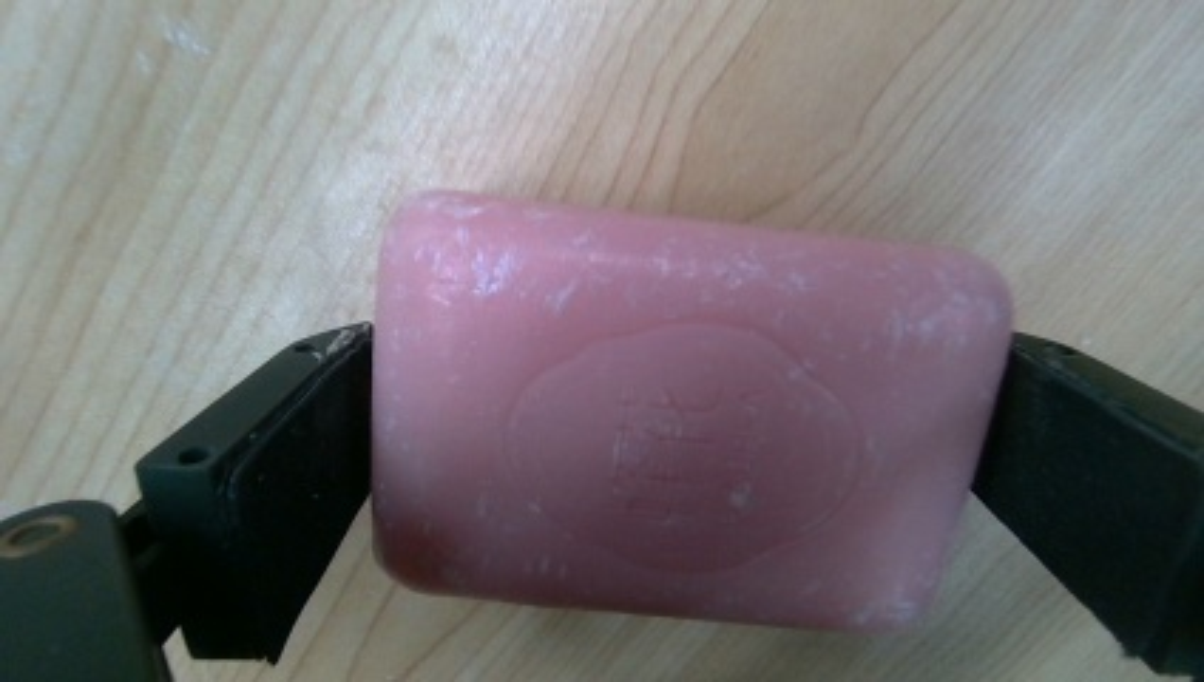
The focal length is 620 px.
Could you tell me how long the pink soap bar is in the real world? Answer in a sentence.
The real-world length of the pink soap bar comes to approximately 69 mm.
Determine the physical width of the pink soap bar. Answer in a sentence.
The estimated width of the pink soap bar is 45 mm.
